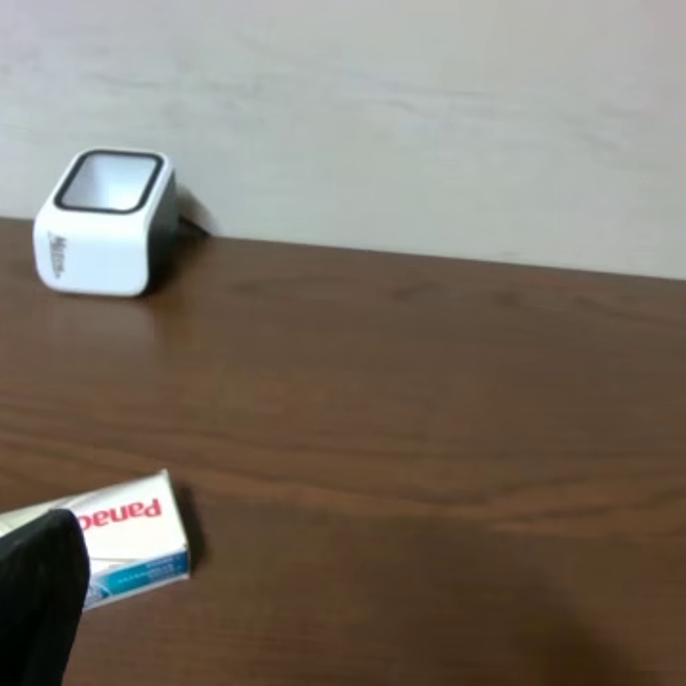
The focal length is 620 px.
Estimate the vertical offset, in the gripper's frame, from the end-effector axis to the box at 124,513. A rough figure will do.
11 cm down
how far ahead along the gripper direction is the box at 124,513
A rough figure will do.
14 cm
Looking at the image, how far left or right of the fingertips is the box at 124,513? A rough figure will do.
12 cm to the left
